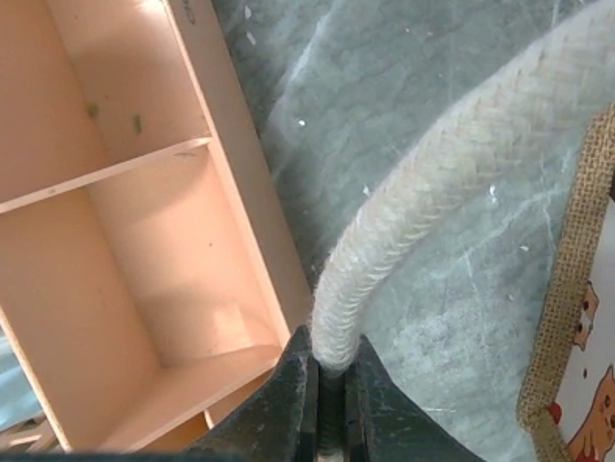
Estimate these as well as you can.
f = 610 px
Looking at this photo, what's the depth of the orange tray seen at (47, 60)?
Looks like 229 millimeters.

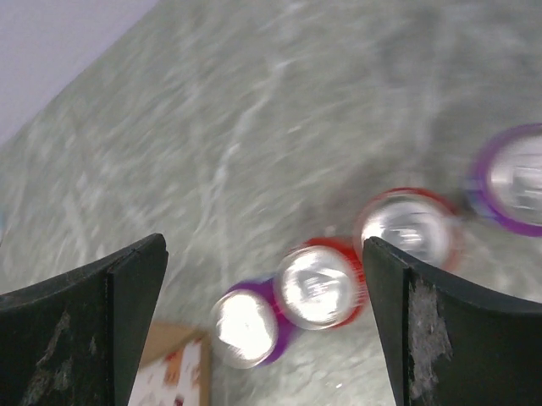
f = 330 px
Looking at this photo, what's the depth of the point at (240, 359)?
Looks like 244 millimeters.

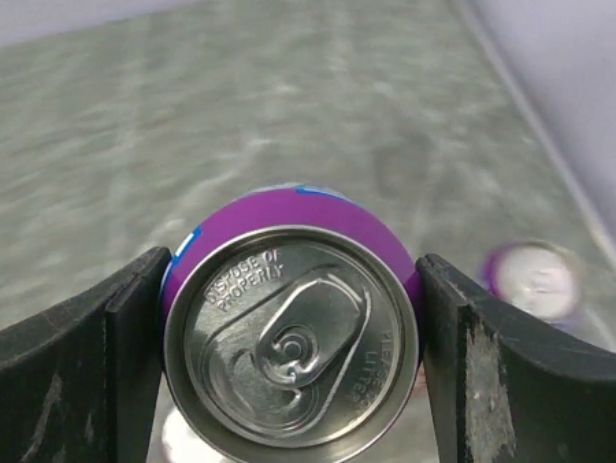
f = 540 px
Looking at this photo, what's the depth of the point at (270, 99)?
Looks like 521 millimeters.

